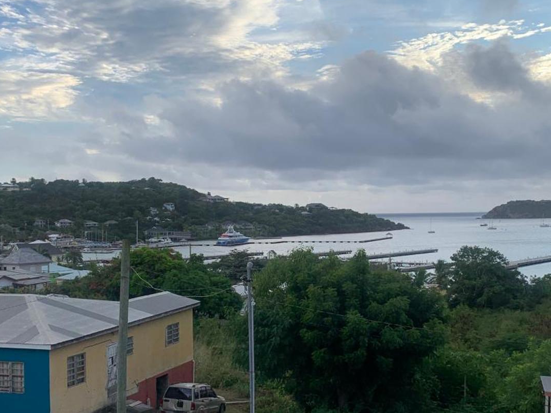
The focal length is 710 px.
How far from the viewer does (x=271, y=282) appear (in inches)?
854

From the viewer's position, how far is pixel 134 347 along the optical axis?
22785mm

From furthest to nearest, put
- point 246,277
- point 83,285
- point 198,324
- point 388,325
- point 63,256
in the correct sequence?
point 63,256 > point 83,285 > point 198,324 > point 388,325 > point 246,277

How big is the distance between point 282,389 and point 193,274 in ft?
59.9

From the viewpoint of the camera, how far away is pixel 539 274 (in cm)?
6852

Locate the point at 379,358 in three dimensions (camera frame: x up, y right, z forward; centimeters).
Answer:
(-436, 298, 2008)

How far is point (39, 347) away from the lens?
18.3 meters

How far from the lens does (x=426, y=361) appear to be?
70.9 ft

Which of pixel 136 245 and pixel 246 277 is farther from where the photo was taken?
pixel 136 245

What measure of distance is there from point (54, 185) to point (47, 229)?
4949 mm

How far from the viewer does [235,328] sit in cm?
2134

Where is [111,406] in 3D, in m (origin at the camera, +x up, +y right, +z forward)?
(-6.03, -4.92, 21.24)

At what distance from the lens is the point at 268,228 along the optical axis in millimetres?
68612

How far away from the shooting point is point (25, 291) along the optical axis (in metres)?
39.4

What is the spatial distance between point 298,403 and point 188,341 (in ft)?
21.7

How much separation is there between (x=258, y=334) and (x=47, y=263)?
33189mm

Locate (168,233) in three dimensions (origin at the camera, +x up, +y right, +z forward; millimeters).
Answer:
(-1942, -7357, 49465)

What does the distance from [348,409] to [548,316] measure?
18.8 m

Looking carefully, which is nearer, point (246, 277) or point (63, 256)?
point (246, 277)

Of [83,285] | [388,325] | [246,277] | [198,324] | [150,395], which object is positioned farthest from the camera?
[83,285]

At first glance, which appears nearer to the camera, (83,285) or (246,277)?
(246,277)

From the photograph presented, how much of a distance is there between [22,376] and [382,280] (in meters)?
10.4

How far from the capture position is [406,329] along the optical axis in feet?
67.0
